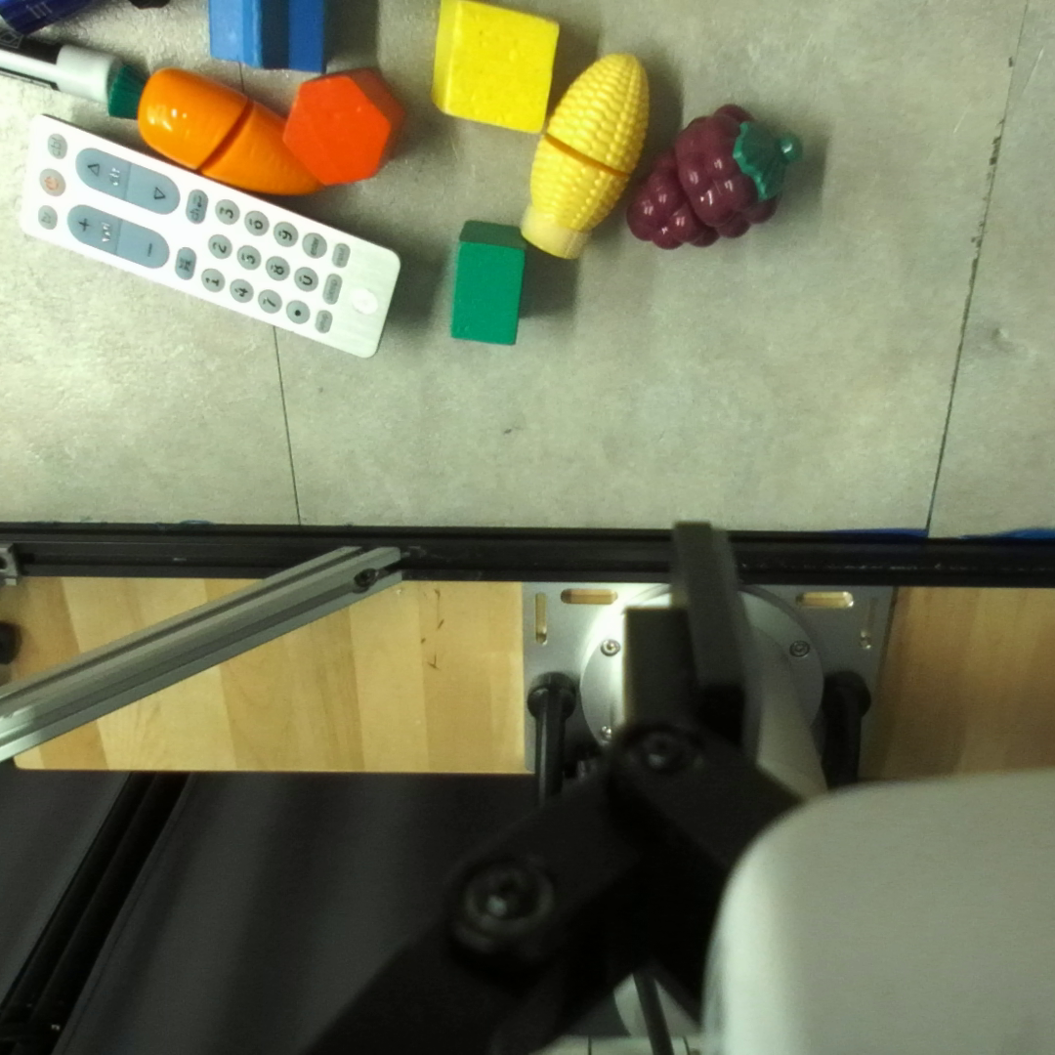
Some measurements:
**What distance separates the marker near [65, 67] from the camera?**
0.396 meters from the camera.

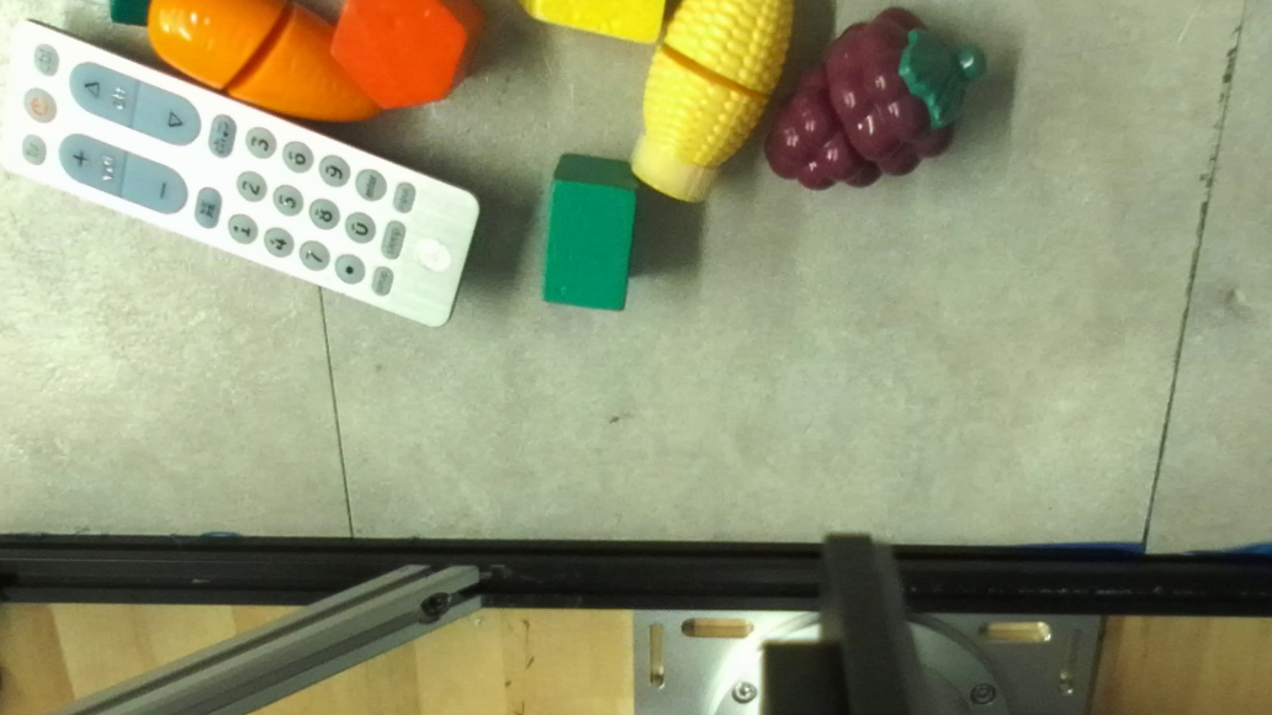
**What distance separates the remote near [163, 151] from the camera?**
0.418 meters from the camera.

